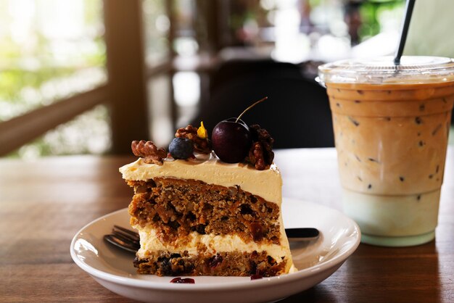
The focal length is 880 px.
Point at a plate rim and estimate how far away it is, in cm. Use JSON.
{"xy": [222, 285], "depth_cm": 49.0}
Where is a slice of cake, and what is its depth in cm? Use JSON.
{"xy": [207, 213], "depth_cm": 59.0}
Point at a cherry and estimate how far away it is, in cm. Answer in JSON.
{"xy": [233, 138], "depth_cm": 57.1}
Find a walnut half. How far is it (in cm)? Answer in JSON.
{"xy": [260, 148], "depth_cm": 57.7}
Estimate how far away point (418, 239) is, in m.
0.627
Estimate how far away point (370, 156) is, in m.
0.622
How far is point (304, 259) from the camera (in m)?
0.596
